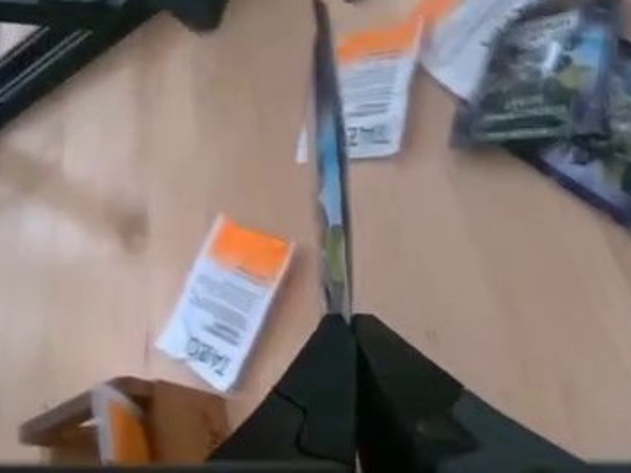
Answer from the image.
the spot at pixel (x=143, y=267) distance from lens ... 35.5 centimetres.
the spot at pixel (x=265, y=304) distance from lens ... 28.9 centimetres.
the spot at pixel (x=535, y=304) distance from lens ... 22.8 centimetres.
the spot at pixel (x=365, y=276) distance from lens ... 27.1 centimetres.
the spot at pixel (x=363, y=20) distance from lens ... 33.8 centimetres.
